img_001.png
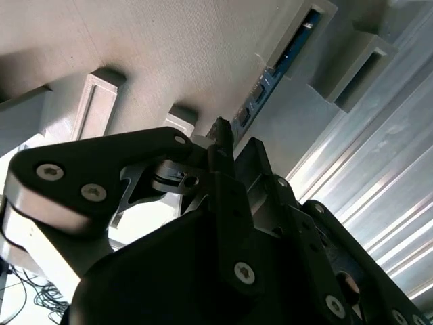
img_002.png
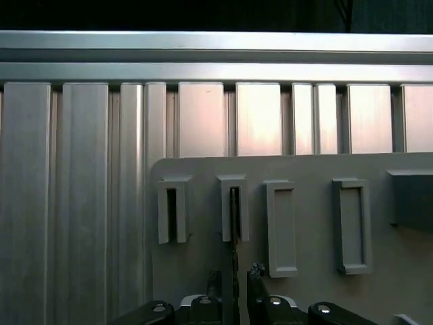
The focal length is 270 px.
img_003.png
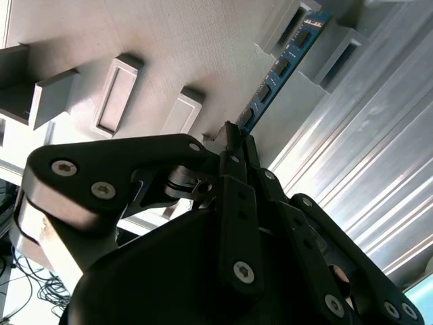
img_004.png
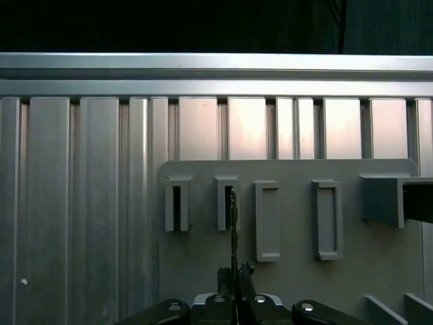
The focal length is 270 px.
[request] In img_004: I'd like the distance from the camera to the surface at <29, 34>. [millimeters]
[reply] roughly 1023 mm
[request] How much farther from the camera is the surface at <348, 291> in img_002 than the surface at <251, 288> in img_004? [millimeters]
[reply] 45 mm
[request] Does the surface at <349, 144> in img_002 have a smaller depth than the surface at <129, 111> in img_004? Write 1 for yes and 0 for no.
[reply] 1
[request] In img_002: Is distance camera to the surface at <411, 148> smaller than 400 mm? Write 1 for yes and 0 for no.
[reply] 1
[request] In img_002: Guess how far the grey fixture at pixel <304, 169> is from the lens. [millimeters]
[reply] roughly 178 mm
